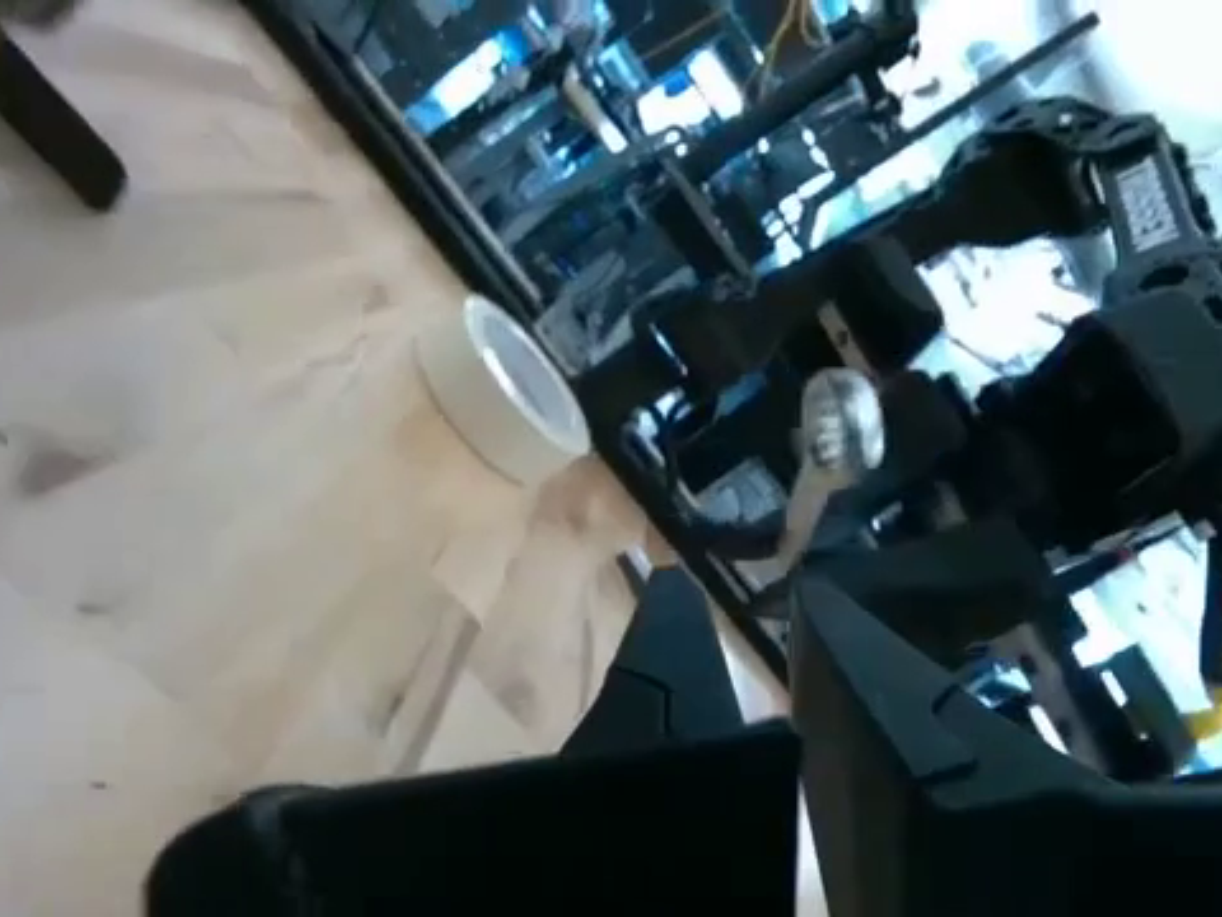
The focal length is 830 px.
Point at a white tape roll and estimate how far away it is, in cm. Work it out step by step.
Location: (497, 383)
Endpoints: (446, 320), (559, 468)
Size in pixels = √((559 − 446)² + (468 − 320)²) = 186 px
True size ≈ 10.6 cm
Depth = focal length × true size ÷ size in pixels = 830 × 10.6 ÷ 186 = 47.3 cm
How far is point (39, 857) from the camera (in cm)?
16.6
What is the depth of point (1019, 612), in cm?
23.3
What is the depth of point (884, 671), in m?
0.075
